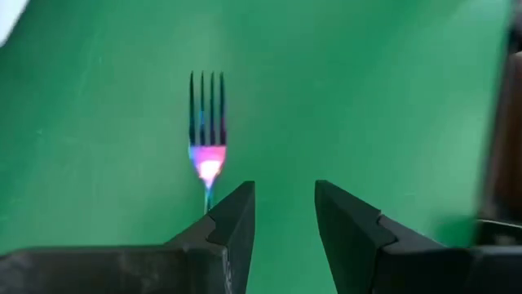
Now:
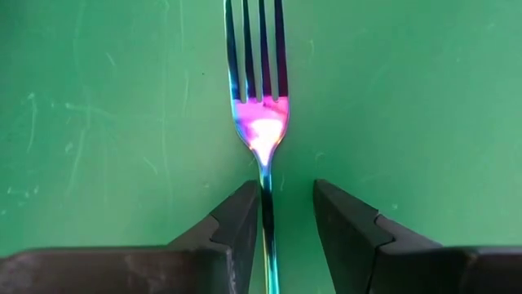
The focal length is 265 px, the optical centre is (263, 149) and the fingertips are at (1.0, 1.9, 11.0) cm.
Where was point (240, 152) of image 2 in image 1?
[189, 178]
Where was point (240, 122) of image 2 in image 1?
[193, 157]
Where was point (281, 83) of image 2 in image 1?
[220, 137]
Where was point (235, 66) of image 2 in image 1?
[192, 120]
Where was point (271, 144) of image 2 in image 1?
[213, 174]
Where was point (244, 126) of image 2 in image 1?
[196, 159]
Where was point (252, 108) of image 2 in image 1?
[201, 149]
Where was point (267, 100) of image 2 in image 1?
[211, 146]
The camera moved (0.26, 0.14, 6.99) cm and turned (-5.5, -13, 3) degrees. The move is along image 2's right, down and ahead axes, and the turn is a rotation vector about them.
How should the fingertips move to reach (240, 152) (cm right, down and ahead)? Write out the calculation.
Same point in image 1: (189, 178)
Lens distortion: small
With the camera's turn undone = (189, 178) rotated by (5.5, 13, -3) degrees = (252, 154)
Shift in x = 252 - 240 = 12 px
Pixels from centre = 252 - 263 = -11 px
Depth = (focal length × move right - pixels from centre × move ahead) / shift = (265 × 0.26 - (-11) × 6.99) / 12 = (68.9 - (-76.89)) / 12 = 145.79 / 12 = 12.1 cm
Right of the camera = (x - centre x) × depth / focal length = (240 - 263) × 12.1 / 265 = -1.1 cm
Down from the camera = (y - centre y) × depth / focal length = (152 - 149) × 12.1 / 265 = 0.1 cm
From the fingertips = (right, down, depth) - fingertips = (-1.1, 0.1, 12.1) - (1.0, 1.9, 11.0) = (-2.1, -1.8, 1.1) cm
Between the fingers? no
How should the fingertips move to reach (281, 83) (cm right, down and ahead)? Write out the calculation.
Same point in image 1: (220, 137)
Lens distortion: small
With the camera's turn undone = (220, 137) rotated by (5.5, 13, -3) degrees = (279, 112)
Shift in y = 112 - 83 = 29 px
Pixels from centre = 112 - 149 = -37 px
Depth = (focal length × move down - pixels from centre × move ahead) / shift = (265 × 0.14 - (-37) × 6.99) / 29 = (37.1 - (-258.63)) / 29 = 295.73 / 29 = 10.2 cm
Right of the camera = (x - centre x) × depth / focal length = (281 - 263) × 10.2 / 265 = 0.7 cm
Down from the camera = (y - centre y) × depth / focal length = (83 - 149) × 10.2 / 265 = -2.5 cm
From the fingertips = (right, down, depth) - fingertips = (0.7, -2.5, 10.2) - (1.0, 1.9, 11.0) = (-0.3, -4.4, -0.8) cm
Between the fingers? no
